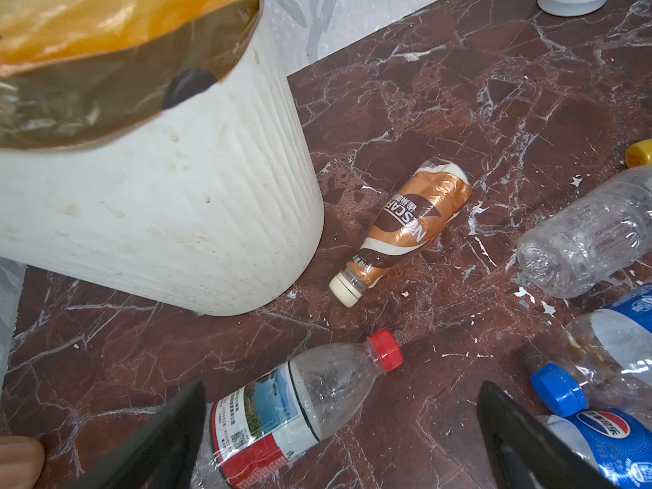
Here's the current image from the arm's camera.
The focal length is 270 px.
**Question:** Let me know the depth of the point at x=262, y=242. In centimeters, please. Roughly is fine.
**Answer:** Depth: 23 cm.

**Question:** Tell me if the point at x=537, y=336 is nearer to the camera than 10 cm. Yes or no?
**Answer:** No

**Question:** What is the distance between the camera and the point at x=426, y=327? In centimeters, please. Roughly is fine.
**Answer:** Around 26 cm.

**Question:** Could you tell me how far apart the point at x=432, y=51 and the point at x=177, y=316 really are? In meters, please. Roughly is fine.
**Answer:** roughly 0.51 m

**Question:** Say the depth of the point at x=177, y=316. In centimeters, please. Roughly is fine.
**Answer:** Approximately 34 cm.

